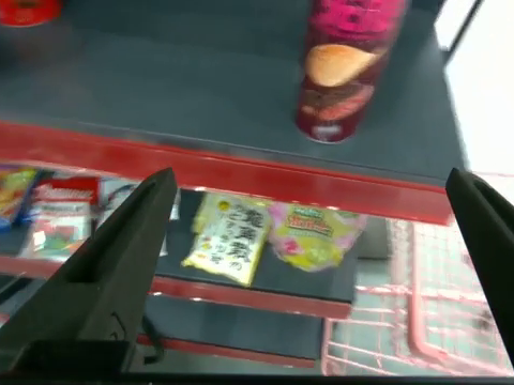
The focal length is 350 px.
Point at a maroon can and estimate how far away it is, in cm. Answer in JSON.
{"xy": [353, 26], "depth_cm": 22.5}
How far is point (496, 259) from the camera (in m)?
0.09
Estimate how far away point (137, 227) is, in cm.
9.2
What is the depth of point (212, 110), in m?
0.34
